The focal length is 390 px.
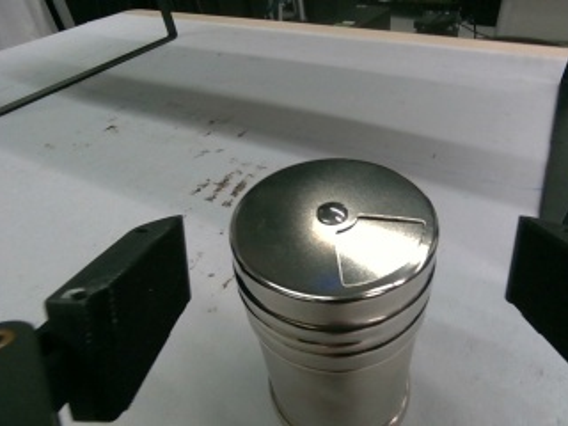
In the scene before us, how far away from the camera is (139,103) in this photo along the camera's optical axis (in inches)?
12.58

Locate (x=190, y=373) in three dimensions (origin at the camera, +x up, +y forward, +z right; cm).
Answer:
(-5.7, 13.9, -3.3)

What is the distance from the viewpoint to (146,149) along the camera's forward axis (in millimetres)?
260

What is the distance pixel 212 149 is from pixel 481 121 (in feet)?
0.580

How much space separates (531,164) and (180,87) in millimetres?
274

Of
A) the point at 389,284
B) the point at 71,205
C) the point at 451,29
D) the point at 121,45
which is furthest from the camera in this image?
the point at 451,29

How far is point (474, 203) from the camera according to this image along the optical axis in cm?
18.6

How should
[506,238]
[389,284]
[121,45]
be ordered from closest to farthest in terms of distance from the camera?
1. [389,284]
2. [506,238]
3. [121,45]

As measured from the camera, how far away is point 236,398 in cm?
13.0

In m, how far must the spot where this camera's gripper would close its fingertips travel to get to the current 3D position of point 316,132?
0.154

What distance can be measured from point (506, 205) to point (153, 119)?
0.244 meters

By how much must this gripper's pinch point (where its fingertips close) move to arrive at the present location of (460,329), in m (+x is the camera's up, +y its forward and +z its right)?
(-0.037, 0.026, 0.048)

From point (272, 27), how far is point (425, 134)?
0.925 ft

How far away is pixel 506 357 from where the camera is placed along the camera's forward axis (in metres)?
0.127

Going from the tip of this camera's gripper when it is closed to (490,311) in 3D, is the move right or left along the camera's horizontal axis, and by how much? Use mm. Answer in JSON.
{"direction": "right", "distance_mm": 61}

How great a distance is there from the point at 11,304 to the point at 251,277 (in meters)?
0.156

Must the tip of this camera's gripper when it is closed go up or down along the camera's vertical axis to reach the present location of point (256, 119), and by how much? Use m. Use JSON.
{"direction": "up", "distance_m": 0.073}

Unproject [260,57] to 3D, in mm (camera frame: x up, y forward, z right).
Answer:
(149, 372, -22)

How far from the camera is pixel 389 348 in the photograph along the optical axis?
0.072 meters

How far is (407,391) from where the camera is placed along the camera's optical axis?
11.4cm

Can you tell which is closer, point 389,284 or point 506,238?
point 389,284

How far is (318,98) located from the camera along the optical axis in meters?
0.291

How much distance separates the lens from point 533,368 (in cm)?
12.3

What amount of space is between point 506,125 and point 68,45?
48.2 centimetres

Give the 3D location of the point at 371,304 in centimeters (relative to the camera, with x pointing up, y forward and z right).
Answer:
(-1.5, 6.2, 1.4)

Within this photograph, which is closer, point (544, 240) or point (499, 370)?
point (544, 240)

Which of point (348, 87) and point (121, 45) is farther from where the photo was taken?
point (121, 45)
